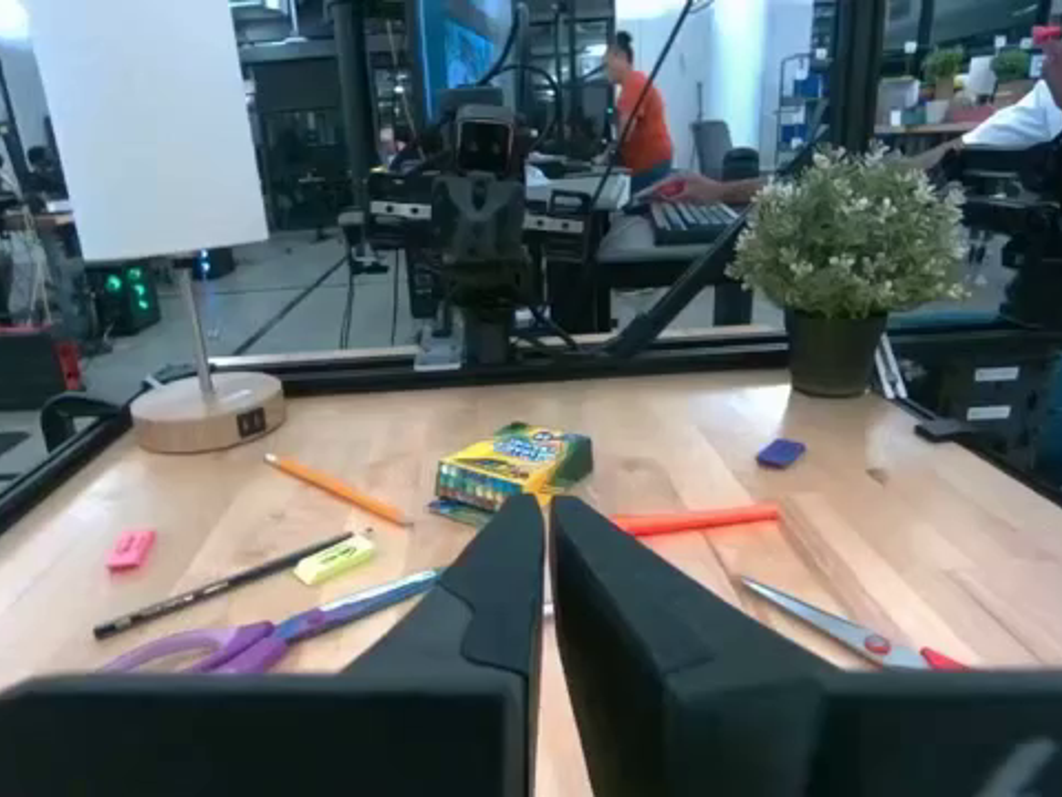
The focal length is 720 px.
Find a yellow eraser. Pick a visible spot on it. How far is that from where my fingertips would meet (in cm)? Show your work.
Where the fingertips would meet: pixel (547, 530), depth ≈ 11.0 cm
Yellow eraser: pixel (330, 563), depth ≈ 44.1 cm
Ahead = object depth − fingertip depth = 44.1 − 11.0 = 33.1 cm
Right of the fingertips ≈ -10.2 cm
Down from the fingertips ≈ 7.8 cm
Total distance = √(ahead² + right² + down²) = √(33.1² + (-10.2)² + 7.8²) = 35.5 cm
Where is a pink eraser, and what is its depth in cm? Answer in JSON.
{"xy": [133, 543], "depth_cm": 47.5}
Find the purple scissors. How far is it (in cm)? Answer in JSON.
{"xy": [246, 649], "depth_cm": 36.3}
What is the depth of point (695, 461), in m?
0.55
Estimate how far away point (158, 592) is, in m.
0.43
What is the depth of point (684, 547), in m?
0.44
